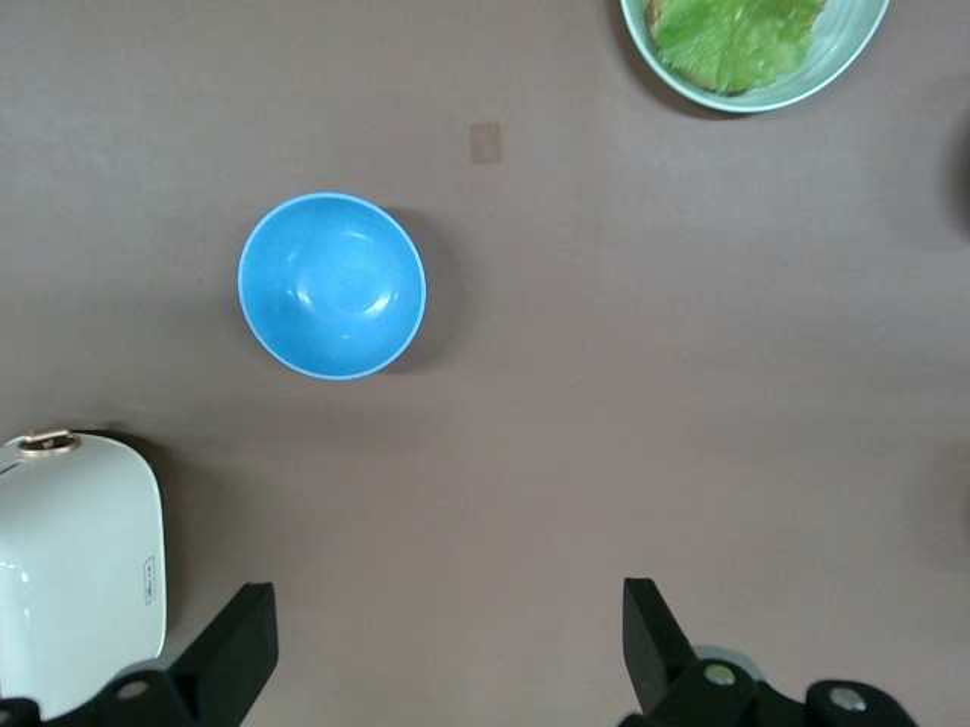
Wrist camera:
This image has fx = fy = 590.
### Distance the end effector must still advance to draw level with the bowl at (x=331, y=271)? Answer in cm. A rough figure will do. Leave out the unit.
31

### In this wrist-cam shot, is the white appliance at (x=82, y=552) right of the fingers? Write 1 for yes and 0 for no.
0

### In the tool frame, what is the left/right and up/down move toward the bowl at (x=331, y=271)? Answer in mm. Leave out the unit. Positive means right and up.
-116, 113

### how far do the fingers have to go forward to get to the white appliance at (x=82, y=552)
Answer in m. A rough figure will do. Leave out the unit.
0.24

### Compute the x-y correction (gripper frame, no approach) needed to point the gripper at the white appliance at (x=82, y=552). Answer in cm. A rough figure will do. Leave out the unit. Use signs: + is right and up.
-28, -9

